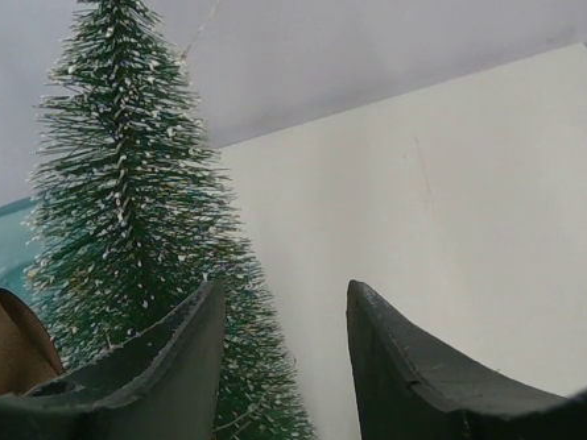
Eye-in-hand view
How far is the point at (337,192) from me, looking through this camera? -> 0.600 m
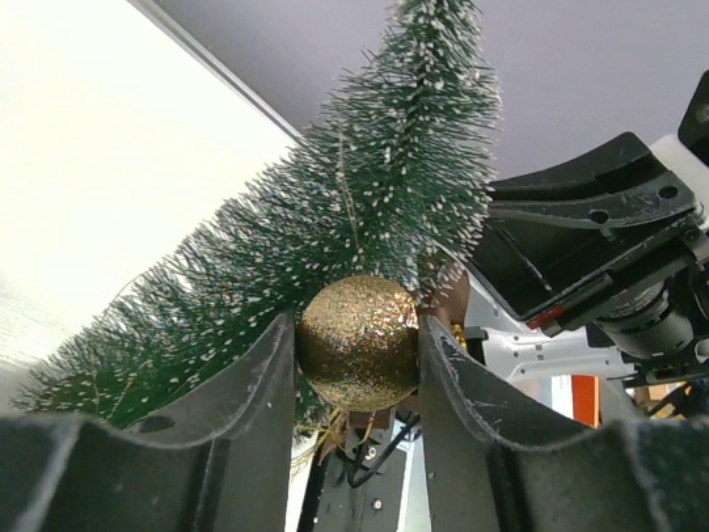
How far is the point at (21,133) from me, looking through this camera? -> 0.413 m
